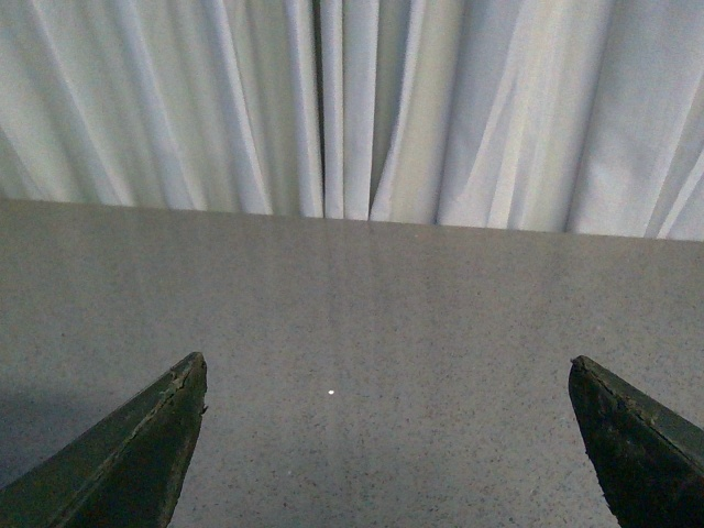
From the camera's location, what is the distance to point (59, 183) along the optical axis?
2.591ft

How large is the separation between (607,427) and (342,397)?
0.317m

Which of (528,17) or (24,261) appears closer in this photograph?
(528,17)

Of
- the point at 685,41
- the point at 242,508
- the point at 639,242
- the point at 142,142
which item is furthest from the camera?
the point at 142,142

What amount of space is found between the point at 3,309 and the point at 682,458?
638 mm

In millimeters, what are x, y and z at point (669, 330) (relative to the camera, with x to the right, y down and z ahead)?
(327, 63, 447)

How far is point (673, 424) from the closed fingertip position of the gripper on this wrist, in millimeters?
54

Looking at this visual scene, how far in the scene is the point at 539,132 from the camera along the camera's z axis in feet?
1.871

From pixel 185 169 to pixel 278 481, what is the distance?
544mm

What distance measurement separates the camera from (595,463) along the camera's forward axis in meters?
0.089

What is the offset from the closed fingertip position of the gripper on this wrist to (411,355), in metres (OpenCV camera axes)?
(0.050, 0.062, 0.327)

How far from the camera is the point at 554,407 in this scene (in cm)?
37.0

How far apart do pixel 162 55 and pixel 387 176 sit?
36.6 cm

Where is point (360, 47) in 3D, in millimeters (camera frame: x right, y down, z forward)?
(10, -272, 535)

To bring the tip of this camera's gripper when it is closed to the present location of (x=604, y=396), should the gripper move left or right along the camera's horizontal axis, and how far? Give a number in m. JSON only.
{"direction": "right", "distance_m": 0.042}

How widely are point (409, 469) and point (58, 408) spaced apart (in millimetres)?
309

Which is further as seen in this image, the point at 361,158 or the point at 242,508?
the point at 361,158

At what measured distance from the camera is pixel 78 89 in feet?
2.184

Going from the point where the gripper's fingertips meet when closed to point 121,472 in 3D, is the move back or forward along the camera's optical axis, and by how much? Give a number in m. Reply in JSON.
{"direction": "back", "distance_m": 0.032}

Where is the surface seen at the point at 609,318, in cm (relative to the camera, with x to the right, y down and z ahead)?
(27.6, 5.3, 46.5)

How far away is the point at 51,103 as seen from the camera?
0.708 meters

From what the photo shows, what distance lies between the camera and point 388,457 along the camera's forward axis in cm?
33.4

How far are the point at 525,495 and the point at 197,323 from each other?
35.3 cm

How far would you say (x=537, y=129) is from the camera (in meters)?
0.567

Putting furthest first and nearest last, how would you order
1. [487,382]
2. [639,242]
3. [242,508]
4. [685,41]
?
[639,242] > [685,41] > [487,382] > [242,508]

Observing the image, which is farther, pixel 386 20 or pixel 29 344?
pixel 386 20

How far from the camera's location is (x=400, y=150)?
61.7cm
